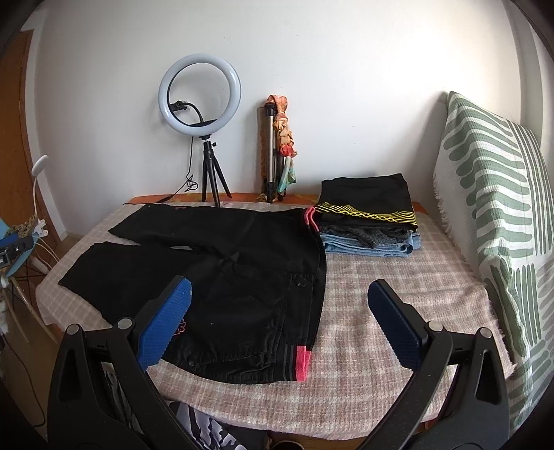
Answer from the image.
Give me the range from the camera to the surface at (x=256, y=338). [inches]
11.0 inches
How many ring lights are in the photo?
There is one ring light.
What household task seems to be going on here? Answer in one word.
Folding
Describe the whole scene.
A black garment is spread out on a surface covered with a beige checked cloth, next to a neat stack of dark clothes and blue denim. A ring light on a black tripod stands near a white wall, and green and white patterned fabric hangs or leans on the right. Two dark gripper fingers with blue pads reach in from the bottom.
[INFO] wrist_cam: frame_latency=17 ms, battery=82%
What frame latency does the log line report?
The log line reports a frame latency of 17 ms.
